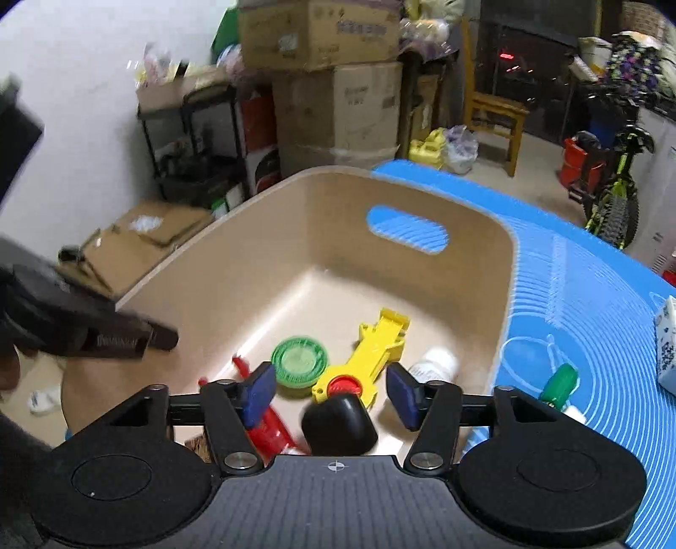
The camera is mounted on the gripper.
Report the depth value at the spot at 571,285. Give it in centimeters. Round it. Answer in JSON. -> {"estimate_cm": 34}
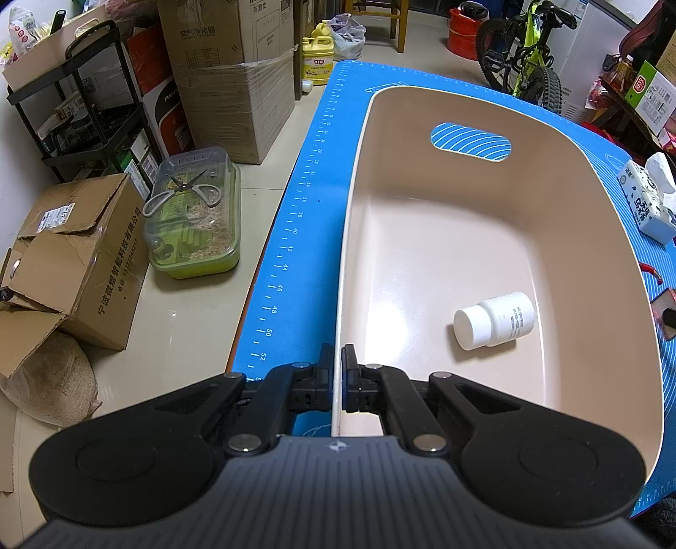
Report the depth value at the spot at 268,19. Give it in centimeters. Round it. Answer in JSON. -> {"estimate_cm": 64}
